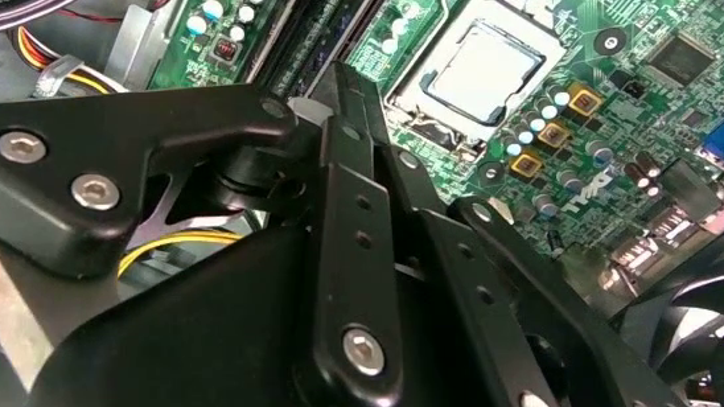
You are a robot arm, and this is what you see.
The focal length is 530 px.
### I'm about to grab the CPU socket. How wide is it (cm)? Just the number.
5.6

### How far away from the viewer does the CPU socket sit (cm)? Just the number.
20.8

